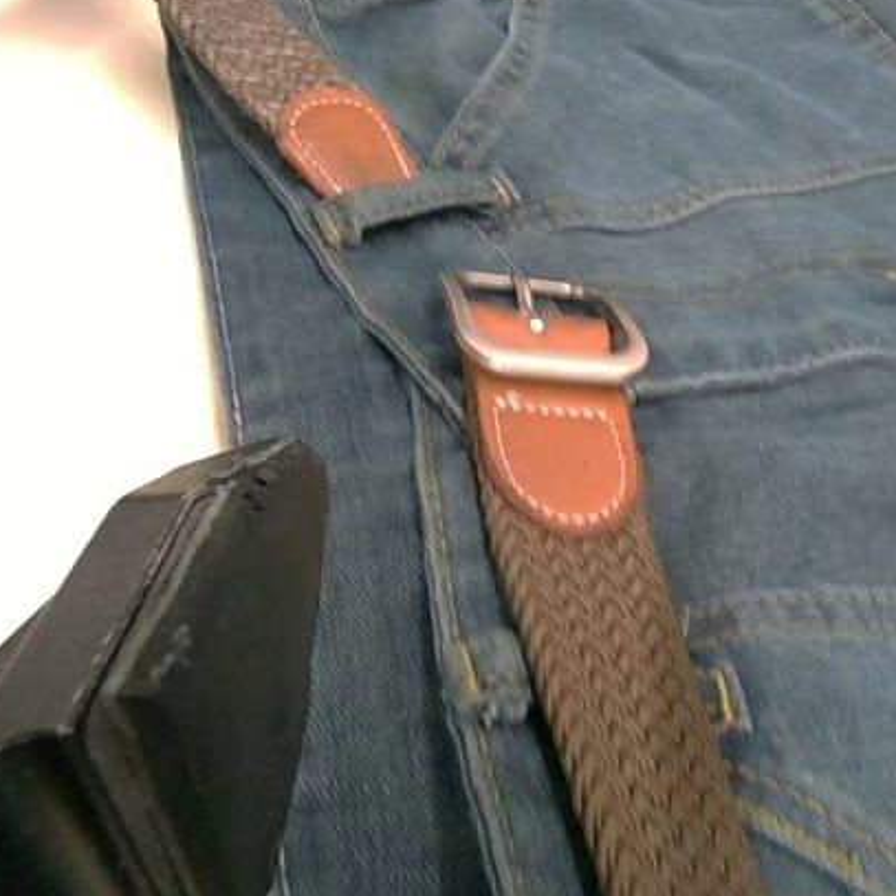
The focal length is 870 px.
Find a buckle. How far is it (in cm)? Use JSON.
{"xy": [536, 364], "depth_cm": 17.4}
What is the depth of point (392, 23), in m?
0.273
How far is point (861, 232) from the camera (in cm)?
25.8
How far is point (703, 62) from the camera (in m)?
0.306
